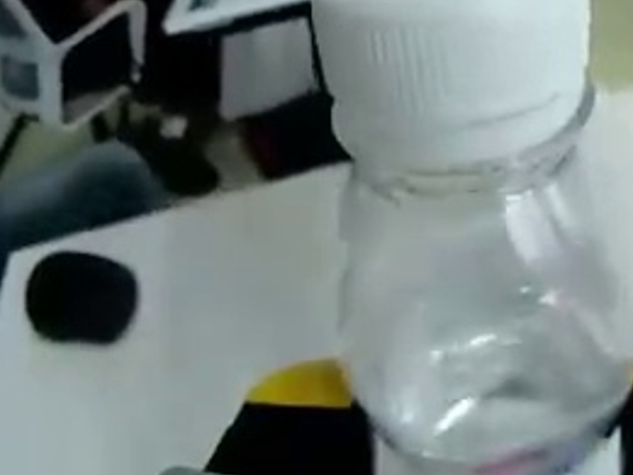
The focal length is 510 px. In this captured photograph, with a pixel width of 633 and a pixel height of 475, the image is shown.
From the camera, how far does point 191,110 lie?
1.623 metres

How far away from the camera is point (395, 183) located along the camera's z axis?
0.204 ft

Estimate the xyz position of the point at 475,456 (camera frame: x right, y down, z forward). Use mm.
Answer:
(22, 36, 75)

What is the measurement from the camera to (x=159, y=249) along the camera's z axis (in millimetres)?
364

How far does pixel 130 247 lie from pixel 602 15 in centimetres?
247.1

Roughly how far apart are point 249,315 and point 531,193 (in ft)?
0.863

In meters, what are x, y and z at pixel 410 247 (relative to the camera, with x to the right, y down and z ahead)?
(0.012, 0.001, 0.067)

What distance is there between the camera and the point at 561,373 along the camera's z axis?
69 mm

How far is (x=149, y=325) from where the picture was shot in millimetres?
318

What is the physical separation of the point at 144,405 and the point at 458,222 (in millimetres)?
267

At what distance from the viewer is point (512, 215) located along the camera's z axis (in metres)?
0.060

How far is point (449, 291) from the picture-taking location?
6.8 centimetres

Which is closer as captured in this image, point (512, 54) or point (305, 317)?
point (512, 54)

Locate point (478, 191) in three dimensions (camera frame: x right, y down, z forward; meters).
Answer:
(0.019, -0.005, 0.059)

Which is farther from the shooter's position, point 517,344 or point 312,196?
point 312,196

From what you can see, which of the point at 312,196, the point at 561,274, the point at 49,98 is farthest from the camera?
the point at 49,98

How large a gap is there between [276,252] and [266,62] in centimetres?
142.6

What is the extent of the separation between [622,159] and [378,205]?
33.6 centimetres

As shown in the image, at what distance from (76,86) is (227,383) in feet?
4.173

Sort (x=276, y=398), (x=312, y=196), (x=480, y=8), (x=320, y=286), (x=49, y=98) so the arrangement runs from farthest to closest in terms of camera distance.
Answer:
(x=49, y=98), (x=312, y=196), (x=320, y=286), (x=276, y=398), (x=480, y=8)

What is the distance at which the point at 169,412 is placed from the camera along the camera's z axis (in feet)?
0.894

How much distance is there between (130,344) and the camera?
12.19 inches

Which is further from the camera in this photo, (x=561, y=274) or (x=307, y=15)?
(x=307, y=15)
